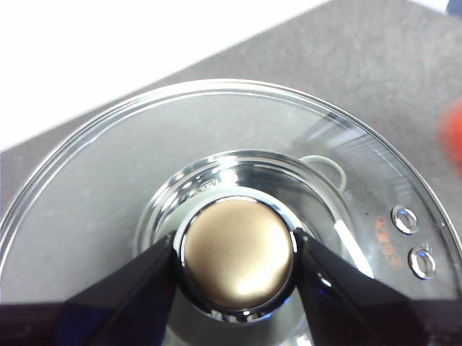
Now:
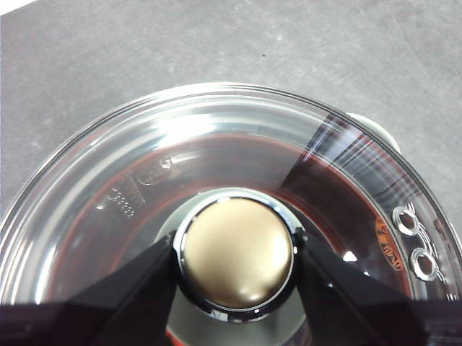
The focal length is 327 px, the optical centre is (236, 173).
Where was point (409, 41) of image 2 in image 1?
[384, 114]
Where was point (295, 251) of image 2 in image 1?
moved
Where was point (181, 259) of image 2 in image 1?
moved
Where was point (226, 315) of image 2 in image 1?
moved
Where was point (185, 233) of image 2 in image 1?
moved
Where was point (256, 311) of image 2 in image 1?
moved
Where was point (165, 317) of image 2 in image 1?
on the gripper
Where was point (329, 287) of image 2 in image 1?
on the gripper
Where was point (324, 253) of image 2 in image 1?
on the gripper
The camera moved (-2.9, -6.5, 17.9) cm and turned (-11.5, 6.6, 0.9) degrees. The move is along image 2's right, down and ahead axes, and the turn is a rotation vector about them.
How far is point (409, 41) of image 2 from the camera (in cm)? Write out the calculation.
In image 1: (384, 114)
Lens distortion: small
With the camera's turn undone = (384, 114) rotated by (11.5, -6.6, -0.9) degrees = (346, 45)
Disparity in x = 346 - 409 = -63 px
Pixels from centre = 346 - 236 = 110 px
Depth = (focal length * move right - pixels from centre * move ahead) / disparity = (327 * (-2.9) - 110 * 17.9) / (-63) = (-948.3 - 1969) / (-63) = -2917.3 / (-63) = 46.3 cm
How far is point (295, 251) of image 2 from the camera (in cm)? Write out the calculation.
In image 1: it moved, so can't triangulate
Depth: about 11.5 cm
